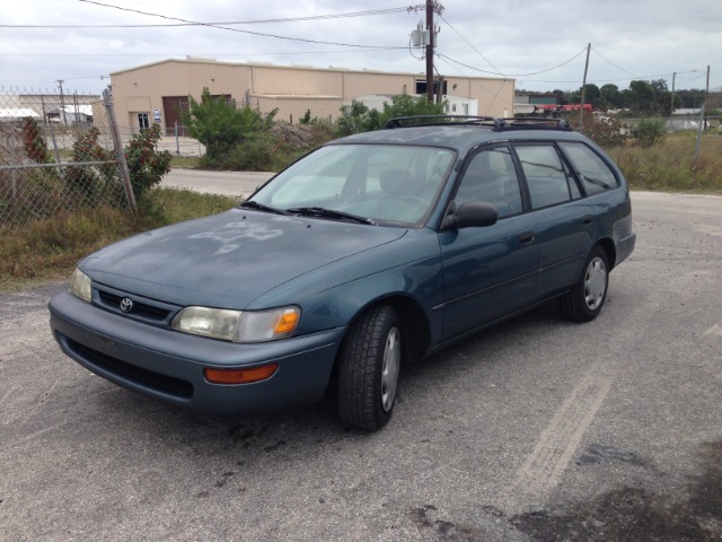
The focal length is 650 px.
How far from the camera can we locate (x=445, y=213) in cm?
388

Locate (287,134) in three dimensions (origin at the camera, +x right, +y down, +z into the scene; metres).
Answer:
(-3.52, -6.47, 31.14)

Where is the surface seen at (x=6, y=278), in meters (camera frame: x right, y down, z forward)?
(-3.56, 0.07, 6.56)

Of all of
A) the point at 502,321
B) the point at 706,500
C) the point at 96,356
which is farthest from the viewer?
the point at 502,321

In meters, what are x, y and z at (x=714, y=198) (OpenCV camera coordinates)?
(7.70, -1.58, 14.25)

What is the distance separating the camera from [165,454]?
3.26m

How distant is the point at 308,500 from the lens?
2869 mm

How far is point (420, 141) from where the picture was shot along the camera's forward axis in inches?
175

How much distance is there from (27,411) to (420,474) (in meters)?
2.30

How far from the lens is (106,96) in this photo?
7.59 meters

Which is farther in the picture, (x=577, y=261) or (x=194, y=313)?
(x=577, y=261)

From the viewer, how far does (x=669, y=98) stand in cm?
7325

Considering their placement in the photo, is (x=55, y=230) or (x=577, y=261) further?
(x=55, y=230)

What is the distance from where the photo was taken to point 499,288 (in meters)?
4.22

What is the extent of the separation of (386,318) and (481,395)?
99 cm

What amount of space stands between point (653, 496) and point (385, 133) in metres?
3.00

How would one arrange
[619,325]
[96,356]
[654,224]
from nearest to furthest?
1. [96,356]
2. [619,325]
3. [654,224]

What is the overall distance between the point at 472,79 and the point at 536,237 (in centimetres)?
6514

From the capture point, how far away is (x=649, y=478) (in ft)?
10.0

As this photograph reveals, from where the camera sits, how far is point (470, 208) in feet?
12.4

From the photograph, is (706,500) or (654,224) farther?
(654,224)

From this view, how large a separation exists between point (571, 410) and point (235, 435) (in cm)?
191

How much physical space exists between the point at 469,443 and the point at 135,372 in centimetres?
173
